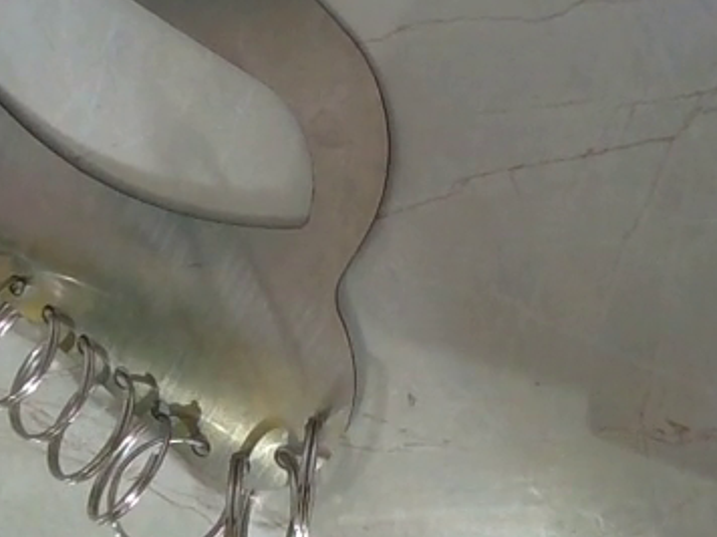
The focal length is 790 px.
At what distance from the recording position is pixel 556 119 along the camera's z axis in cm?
11.0

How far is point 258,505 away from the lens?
14.1 cm

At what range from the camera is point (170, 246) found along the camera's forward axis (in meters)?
0.140

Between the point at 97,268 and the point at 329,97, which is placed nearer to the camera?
the point at 329,97

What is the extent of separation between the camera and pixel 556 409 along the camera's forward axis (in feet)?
0.381

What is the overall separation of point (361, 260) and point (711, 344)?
51 millimetres

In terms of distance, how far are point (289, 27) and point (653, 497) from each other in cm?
8.8

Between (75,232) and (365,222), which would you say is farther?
(75,232)

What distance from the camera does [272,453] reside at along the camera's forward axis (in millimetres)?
138

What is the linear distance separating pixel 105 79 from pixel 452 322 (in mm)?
75

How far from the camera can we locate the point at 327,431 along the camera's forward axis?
13.3 centimetres

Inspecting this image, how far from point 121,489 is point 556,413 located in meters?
0.089

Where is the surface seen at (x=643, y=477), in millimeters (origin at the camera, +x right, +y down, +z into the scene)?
(41, 30, 113)

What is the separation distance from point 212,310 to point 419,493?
0.047m

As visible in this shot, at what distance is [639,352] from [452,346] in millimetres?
27

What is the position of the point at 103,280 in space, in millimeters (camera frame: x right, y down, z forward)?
(-48, 2, 147)

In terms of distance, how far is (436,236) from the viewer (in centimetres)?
12.0

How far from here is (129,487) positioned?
15.4cm

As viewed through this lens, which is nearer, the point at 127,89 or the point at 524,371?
the point at 524,371

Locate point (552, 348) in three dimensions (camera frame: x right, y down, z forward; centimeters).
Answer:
(2.8, 1.2, 11.5)

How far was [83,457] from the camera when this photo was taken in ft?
0.517
